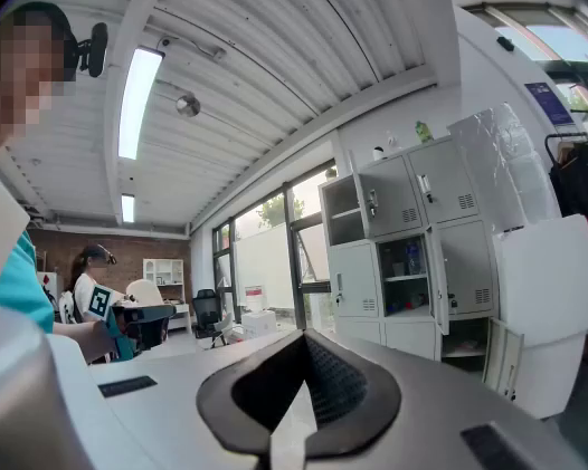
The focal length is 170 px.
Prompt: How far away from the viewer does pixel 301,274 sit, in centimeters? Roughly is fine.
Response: 221 cm

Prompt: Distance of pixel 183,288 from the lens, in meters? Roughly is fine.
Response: 3.90 m

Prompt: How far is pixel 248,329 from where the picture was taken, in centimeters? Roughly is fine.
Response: 172 cm

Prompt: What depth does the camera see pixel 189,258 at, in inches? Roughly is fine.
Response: 166 in

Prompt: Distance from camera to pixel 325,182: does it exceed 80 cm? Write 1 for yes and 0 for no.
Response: 1

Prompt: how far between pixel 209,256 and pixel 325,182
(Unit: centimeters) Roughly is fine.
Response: 370 cm

